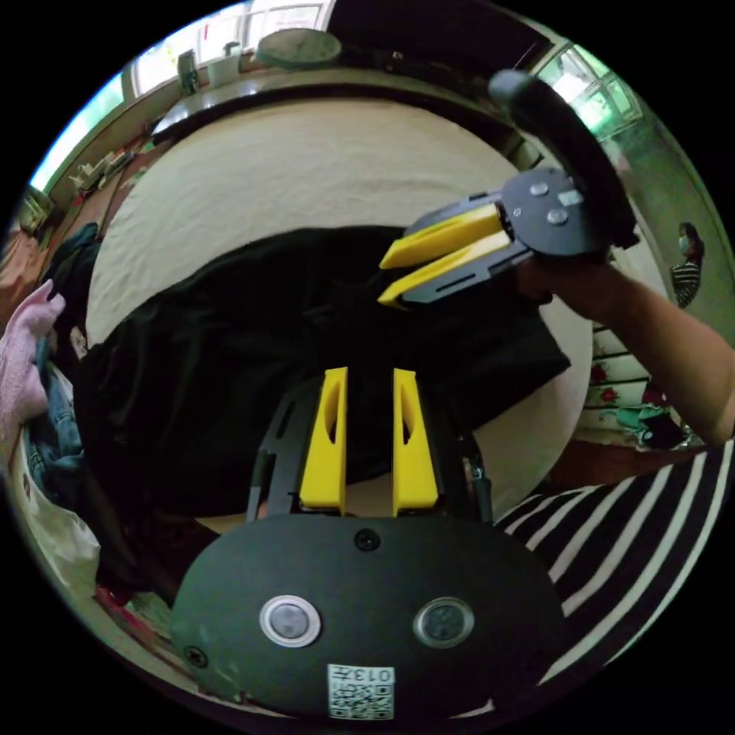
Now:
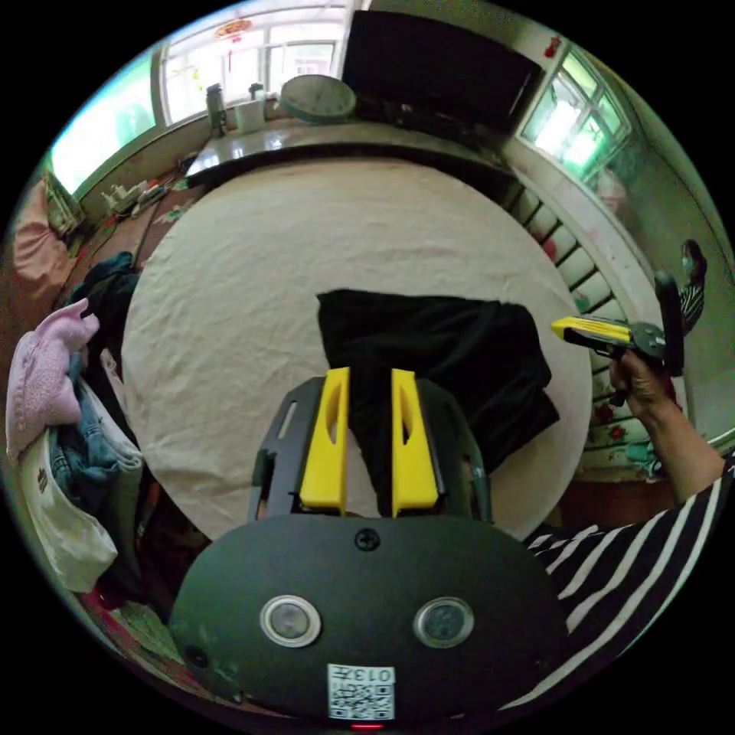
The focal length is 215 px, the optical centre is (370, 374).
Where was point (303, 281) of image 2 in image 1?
[274, 214]
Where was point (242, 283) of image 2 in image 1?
[205, 225]
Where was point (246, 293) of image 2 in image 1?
[209, 234]
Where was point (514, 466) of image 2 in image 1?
[516, 420]
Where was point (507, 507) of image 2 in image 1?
[508, 465]
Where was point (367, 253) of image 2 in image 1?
[348, 183]
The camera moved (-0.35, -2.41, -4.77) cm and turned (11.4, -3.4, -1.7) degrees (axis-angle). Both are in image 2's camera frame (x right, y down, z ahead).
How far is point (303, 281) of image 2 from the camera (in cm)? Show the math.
Match in image 1: (274, 214)
Lens distortion: too large to triangulate
Depth ≈ 34.7 cm
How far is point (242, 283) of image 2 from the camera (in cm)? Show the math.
Match in image 1: (205, 225)
Lens distortion: too large to triangulate
Depth ≈ 32.9 cm
